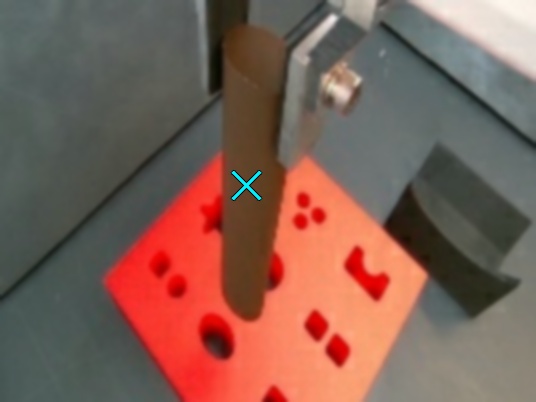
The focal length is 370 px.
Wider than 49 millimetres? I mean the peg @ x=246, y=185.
no
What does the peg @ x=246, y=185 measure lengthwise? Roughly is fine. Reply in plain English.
It measures roughly 160 millimetres.
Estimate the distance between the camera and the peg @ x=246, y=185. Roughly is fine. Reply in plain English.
Roughly 172 millimetres from the viewpoint.
